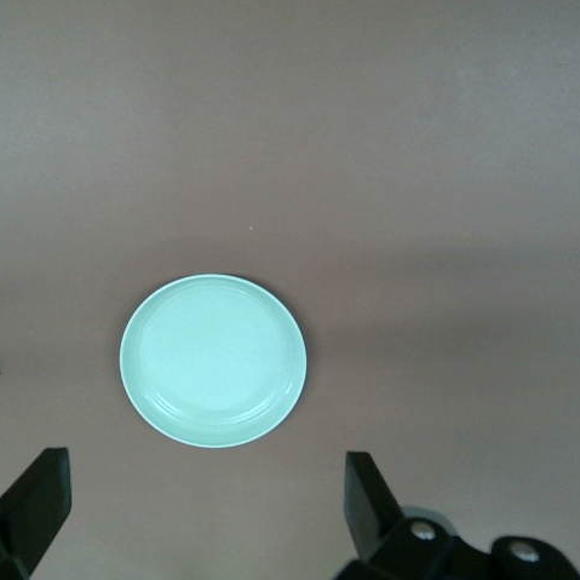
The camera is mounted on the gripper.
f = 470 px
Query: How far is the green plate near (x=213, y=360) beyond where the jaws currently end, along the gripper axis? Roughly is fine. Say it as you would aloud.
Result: thirty-five centimetres
